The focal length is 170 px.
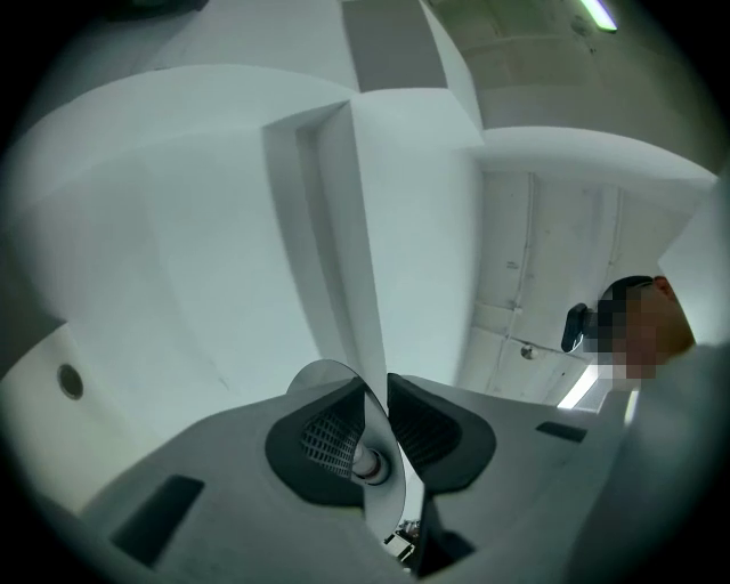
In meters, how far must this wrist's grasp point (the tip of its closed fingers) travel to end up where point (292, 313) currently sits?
0.42

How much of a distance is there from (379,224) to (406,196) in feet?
0.51

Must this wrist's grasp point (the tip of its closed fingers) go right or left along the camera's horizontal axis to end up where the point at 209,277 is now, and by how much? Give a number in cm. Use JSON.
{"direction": "left", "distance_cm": 35.4}

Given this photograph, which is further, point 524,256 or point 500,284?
point 500,284

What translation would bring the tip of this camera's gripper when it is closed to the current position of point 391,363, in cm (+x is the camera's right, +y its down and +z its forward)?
(7.8, 20.9, 49.3)

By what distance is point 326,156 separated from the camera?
384 mm

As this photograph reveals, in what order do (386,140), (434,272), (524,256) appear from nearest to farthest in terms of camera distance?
1. (386,140)
2. (434,272)
3. (524,256)

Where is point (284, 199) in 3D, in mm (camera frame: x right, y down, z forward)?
(-214, -238, 384)

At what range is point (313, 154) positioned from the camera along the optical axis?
400mm

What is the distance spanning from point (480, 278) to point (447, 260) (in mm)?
1050

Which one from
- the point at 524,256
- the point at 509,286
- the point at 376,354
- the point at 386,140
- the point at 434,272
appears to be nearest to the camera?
the point at 386,140

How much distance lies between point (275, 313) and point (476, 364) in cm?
232.1

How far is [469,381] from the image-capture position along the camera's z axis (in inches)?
78.93

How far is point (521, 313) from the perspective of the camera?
1352mm

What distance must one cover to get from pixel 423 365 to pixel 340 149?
983 mm

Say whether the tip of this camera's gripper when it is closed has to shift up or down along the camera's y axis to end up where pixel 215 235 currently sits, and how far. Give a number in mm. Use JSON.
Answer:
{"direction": "up", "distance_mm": 175}

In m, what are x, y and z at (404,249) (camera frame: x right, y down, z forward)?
(0.112, -0.133, 0.520)

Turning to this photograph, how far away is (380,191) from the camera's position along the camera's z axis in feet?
1.29

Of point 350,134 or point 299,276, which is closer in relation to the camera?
point 350,134

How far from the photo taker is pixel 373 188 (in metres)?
0.38

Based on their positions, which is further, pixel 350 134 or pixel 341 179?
pixel 341 179

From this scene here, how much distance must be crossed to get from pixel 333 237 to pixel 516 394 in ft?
8.69

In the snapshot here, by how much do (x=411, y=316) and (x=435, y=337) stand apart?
14.51 inches

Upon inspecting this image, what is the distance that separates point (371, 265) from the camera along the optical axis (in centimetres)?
43.4

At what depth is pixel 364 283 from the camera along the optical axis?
47.8cm

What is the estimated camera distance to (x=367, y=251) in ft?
1.38

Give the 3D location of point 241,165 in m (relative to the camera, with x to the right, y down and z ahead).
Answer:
(-0.290, -0.288, 0.287)
